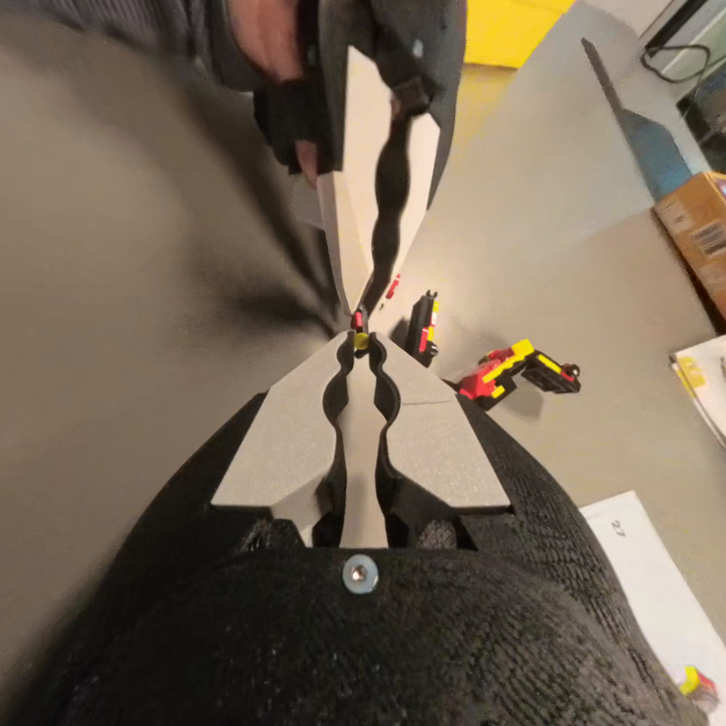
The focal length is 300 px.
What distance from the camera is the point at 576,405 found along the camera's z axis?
0.207m

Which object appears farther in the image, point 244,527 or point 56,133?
point 56,133

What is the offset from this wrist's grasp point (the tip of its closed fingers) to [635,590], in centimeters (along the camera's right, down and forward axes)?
(15.0, 13.8, 1.4)

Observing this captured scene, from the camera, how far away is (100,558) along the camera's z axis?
111mm

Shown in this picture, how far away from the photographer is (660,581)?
0.174m

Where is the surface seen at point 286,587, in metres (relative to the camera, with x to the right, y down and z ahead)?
(-0.012, 0.036, 0.049)

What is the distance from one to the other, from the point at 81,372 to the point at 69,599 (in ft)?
0.271

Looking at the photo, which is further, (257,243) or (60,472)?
(257,243)

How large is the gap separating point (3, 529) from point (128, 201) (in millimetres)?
150

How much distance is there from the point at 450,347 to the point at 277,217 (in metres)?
0.132

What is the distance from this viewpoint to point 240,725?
0.038 meters

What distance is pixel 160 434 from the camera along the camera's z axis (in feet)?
0.425

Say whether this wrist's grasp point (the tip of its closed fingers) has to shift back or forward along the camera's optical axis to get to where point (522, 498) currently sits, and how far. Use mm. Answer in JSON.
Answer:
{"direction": "back", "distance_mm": 88}

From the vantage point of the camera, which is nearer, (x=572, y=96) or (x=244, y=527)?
(x=244, y=527)

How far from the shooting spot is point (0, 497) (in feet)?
0.355

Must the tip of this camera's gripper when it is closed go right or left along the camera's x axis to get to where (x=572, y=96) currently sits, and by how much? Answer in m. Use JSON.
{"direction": "right", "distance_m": 0.253}

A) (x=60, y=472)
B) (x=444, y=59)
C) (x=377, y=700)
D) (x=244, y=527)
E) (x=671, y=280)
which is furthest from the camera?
(x=671, y=280)

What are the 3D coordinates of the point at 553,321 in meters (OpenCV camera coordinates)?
(0.143, -0.031, 0.228)

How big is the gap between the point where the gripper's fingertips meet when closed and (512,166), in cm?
25.0

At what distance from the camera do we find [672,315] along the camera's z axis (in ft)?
0.918

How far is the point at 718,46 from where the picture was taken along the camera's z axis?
2117 mm

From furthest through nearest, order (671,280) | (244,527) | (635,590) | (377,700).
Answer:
(671,280) → (635,590) → (244,527) → (377,700)

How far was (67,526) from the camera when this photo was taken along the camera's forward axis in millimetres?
111

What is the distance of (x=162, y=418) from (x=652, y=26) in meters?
3.907

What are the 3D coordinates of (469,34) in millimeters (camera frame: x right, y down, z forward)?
(99, -305, 282)

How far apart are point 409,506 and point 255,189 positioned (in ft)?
0.639

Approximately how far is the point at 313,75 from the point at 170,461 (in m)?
0.159
